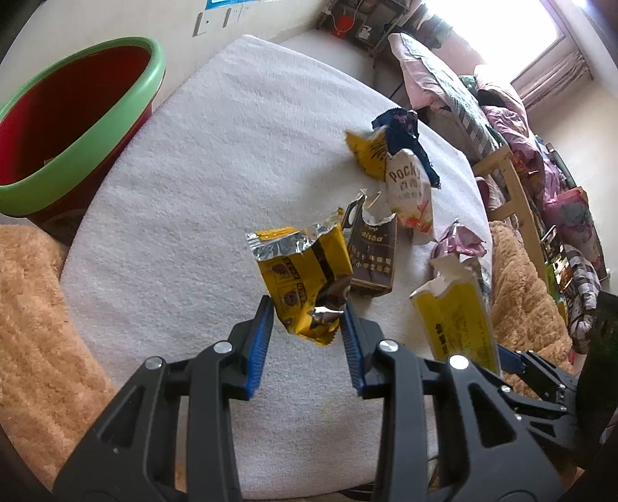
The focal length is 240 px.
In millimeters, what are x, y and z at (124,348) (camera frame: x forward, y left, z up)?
(98, 106, -61)

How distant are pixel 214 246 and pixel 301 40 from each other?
6.361ft

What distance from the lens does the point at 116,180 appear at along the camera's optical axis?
0.420 feet

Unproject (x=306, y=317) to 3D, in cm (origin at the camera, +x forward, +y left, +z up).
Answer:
(10.7, 0.0, -3.5)

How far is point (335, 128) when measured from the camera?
24.7 cm

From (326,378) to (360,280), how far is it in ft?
0.242

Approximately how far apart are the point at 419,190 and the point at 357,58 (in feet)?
6.959

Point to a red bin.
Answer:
(58, 127)

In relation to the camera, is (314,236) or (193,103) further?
(193,103)

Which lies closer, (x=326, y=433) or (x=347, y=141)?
(x=326, y=433)

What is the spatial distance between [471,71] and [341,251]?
2.932 metres

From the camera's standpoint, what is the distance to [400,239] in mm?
223

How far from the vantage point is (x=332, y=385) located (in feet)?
0.469

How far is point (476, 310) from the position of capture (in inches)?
4.58

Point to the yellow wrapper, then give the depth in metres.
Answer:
[305,278], 0.112 metres

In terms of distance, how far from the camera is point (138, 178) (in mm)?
137

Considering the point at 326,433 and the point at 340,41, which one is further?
the point at 340,41

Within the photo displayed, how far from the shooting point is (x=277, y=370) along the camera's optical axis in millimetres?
133

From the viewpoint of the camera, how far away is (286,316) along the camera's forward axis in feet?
0.368
